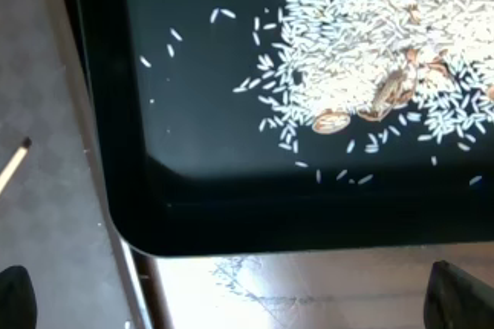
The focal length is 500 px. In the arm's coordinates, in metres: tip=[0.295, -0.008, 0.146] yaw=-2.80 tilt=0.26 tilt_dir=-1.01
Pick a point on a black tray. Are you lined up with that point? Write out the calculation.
Black tray: pixel (210, 190)
Spot straight below the gripper: (240, 141)
Error right in the image ≈ -0.014 m
Error up in the image ≈ -0.026 m
Image right, in the arm's axes = (cos(yaw), sin(yaw)) = (cos(-2.80), sin(-2.80)) = (-0.942, -0.335)
Image up, in the arm's axes = (-sin(yaw), cos(yaw)) = (0.335, -0.942)
Move = error right · image right + error up · image up = -0.014 · (-0.942, -0.335) + (-0.026) · (0.335, -0.942) = (0.004, 0.029) m
Target = tip + move = (0.295, -0.008) + (0.004, 0.029) = (0.299, 0.021) m
Distance to move = √(0.004² + 0.029²) = 0.029 m
Lined up (within 0.02 m)? 0.029 ≥ 0.02, so no
